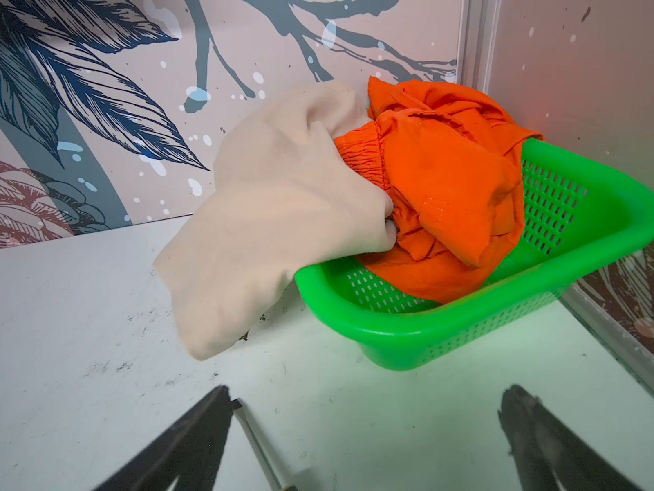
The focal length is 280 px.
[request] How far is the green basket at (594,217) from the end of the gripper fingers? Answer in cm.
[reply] 24.1
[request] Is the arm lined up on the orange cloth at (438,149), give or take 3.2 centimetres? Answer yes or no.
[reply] no
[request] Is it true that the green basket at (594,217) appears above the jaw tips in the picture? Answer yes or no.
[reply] yes
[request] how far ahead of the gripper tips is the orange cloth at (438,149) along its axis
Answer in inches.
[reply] 7.0
